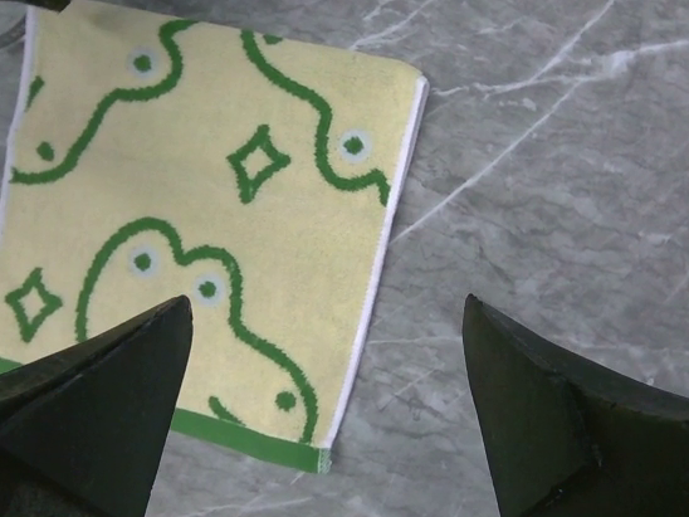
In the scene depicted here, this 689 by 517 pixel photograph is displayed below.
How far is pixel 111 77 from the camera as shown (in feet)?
1.008

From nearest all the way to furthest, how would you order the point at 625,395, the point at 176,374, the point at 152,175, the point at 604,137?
the point at 625,395 → the point at 176,374 → the point at 604,137 → the point at 152,175

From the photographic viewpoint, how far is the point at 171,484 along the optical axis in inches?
12.17

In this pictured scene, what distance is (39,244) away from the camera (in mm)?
313

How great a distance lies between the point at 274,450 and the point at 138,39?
10.53 inches

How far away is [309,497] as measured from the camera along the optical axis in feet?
0.989

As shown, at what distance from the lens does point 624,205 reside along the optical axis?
0.926 feet

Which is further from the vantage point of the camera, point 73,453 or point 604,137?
point 604,137

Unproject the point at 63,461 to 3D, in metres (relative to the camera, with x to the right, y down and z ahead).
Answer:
(-0.047, 0.034, 0.083)

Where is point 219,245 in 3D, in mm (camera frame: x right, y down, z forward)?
(-76, -8, 301)

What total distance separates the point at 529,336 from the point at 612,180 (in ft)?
0.703

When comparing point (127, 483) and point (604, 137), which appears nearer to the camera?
point (127, 483)

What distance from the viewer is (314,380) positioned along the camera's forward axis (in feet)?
0.970

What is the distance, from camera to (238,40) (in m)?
0.296

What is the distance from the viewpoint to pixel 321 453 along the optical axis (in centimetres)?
29.3

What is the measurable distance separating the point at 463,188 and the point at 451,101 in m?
0.052

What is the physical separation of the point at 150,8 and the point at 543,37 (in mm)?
241

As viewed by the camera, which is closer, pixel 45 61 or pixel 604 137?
pixel 604 137

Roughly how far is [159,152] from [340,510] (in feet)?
0.804

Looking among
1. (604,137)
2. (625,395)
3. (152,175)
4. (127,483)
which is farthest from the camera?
(152,175)

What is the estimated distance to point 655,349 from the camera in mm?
282

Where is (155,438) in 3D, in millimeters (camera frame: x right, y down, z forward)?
(-47, 44, 122)

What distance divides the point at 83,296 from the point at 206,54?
0.169m
